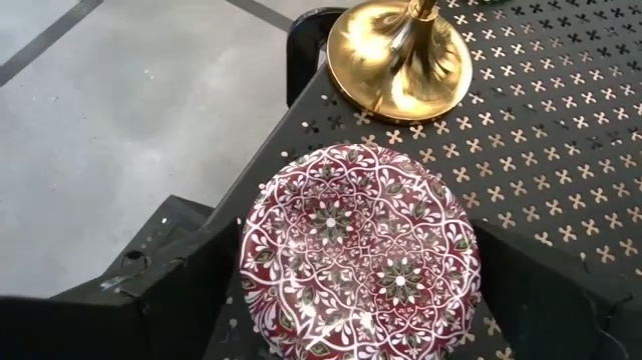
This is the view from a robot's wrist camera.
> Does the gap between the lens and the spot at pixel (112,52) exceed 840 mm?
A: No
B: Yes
B
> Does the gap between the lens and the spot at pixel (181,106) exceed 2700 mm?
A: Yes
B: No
B
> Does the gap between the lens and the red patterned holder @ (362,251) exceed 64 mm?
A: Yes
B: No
A
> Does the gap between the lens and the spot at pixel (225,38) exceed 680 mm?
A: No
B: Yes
B
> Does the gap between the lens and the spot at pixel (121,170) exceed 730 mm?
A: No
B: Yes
B
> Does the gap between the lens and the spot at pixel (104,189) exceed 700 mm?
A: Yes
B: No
A
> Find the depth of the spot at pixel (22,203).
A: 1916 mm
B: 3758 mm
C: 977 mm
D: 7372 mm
C
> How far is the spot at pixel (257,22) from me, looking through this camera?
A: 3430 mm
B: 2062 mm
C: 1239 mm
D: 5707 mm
C
